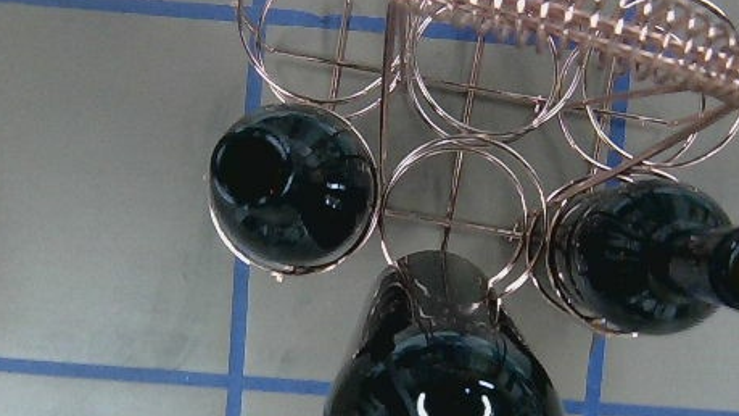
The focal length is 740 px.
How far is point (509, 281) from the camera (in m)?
0.487
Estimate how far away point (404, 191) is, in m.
0.483
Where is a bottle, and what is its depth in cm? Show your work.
Location: (646, 255)
Endpoints: (654, 179), (690, 325)
Size in the image = √((690 - 654)² + (325 - 179)²) = 150 px
Actual size ≈ 6.9 cm
Depth = focal length · actual size / size in the image = 740 · 6.9 / 150 = 34.0 cm
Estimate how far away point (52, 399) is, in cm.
48.9
